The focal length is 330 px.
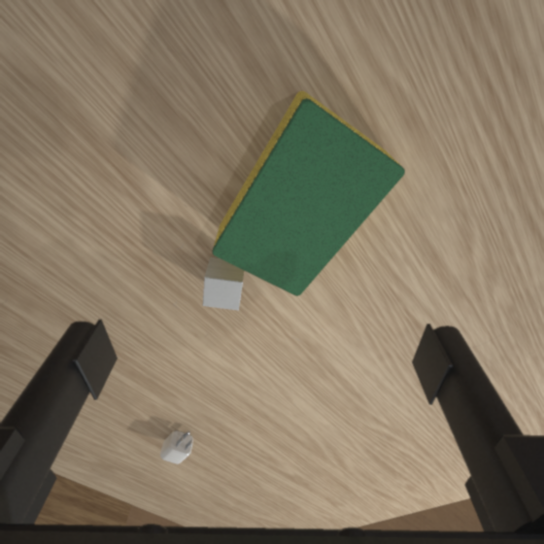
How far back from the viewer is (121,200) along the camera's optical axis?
248 millimetres

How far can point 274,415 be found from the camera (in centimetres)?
41.2

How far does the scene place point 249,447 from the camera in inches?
18.00

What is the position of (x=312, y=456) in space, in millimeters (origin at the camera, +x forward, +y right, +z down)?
(471, 58, 264)

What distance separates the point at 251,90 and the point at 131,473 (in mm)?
554

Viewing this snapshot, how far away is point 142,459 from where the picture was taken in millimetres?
477

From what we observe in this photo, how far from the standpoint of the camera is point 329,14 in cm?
18.5

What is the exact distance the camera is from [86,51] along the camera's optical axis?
195 mm

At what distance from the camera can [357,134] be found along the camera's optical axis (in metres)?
0.18

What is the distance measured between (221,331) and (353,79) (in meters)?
0.24

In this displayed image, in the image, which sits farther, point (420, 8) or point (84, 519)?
point (84, 519)

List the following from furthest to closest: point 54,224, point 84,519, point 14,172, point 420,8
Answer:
point 84,519, point 54,224, point 14,172, point 420,8

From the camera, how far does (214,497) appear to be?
0.55m

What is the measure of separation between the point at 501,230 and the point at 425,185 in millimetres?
80

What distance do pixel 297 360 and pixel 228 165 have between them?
217 millimetres

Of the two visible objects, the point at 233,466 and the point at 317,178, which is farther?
the point at 233,466

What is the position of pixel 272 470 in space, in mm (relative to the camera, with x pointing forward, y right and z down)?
(497, 1, 301)
